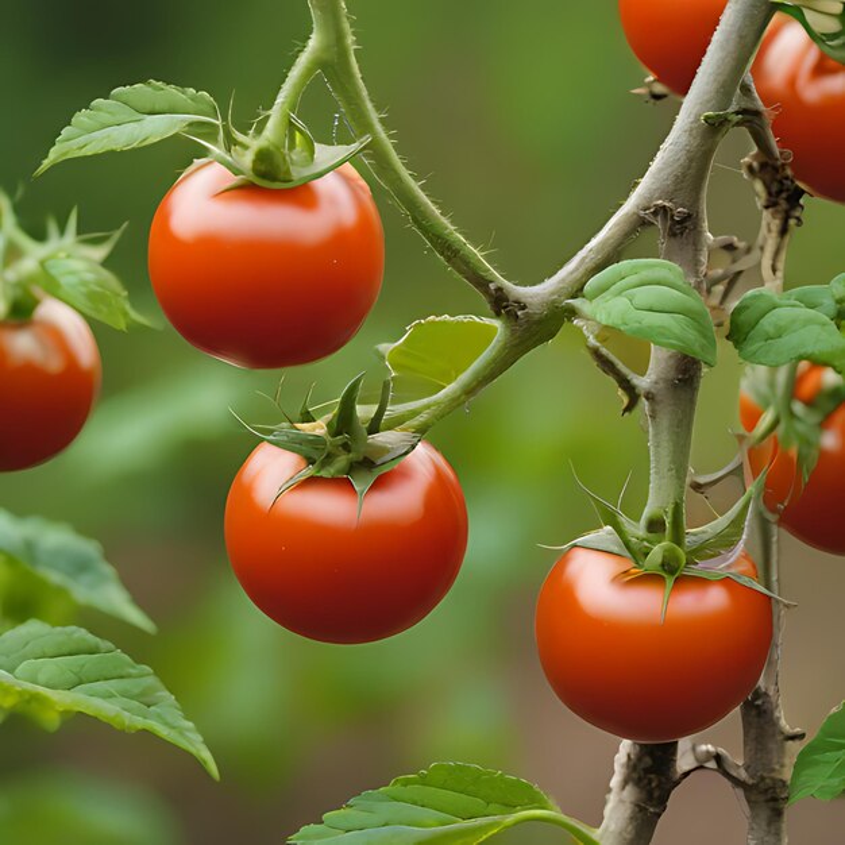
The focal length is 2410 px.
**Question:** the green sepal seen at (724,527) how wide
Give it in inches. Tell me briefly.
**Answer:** I'd put it at 0.3 inches.

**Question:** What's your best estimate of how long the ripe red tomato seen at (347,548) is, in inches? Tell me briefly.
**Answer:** It comes to about 1.9 inches.

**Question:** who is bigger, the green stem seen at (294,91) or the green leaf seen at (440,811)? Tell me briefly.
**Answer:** The bigger one is the green leaf.

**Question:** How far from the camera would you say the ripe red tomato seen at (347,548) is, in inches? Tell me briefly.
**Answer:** Looks like 19.4 inches.

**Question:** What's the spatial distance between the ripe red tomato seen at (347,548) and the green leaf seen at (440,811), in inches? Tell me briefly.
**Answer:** Close to 2.6 inches.

